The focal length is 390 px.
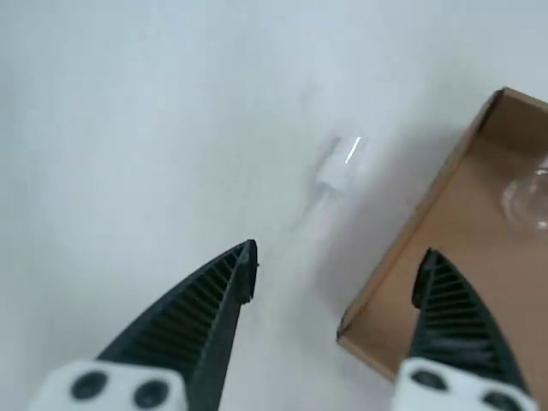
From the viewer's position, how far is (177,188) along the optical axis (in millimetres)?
292

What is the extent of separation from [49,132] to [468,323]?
0.372m

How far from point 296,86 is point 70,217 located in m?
0.212

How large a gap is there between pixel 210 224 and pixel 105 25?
0.231 m

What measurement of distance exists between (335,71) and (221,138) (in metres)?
0.098

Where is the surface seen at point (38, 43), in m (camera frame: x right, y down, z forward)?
(-0.239, -0.161, 0.381)

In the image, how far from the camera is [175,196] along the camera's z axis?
0.955ft

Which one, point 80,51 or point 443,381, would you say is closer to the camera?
point 443,381

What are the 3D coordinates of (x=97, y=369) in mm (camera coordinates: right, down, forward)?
(-35, 31, 74)

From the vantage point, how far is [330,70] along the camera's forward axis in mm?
283

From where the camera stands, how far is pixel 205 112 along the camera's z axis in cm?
30.5

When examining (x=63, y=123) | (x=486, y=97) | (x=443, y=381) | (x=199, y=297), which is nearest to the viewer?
(x=443, y=381)

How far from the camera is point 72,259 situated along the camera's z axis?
0.309m

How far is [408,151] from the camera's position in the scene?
0.830 feet

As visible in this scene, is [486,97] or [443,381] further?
[486,97]

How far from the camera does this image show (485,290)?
0.224m

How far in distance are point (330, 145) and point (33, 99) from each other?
0.948ft

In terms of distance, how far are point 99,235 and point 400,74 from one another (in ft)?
0.838

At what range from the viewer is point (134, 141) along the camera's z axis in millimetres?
319

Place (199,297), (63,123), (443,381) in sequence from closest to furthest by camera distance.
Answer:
(443,381), (199,297), (63,123)

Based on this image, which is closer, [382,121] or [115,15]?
[382,121]

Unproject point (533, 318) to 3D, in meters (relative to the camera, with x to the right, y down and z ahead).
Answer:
(0.140, 0.063, 0.215)

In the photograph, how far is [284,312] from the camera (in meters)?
0.249
